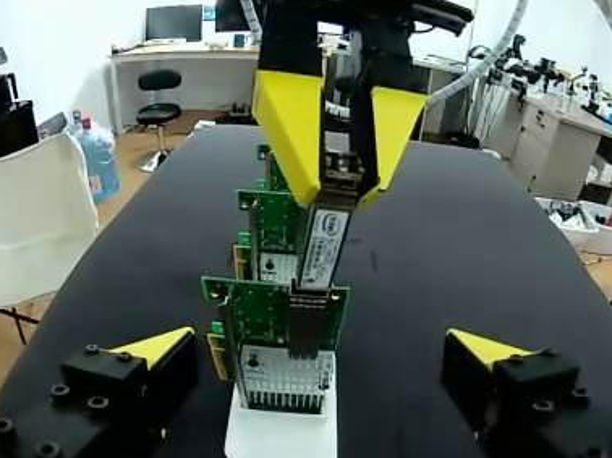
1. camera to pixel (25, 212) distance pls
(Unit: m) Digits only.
0.88
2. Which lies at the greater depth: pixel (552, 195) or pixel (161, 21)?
pixel (161, 21)
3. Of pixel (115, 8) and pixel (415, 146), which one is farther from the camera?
pixel (115, 8)
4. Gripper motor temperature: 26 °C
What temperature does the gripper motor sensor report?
The gripper motor sensor reports 26 °C.
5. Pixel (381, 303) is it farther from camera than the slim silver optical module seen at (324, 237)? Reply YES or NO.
YES.
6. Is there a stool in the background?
Yes, there is.
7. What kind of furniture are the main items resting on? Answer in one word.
Table
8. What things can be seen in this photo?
There are green circuit boards, a slim silver module, yellow and black gripper fingers, a dark table, a stool, a white chair, desks, monitors and a large water bottle.
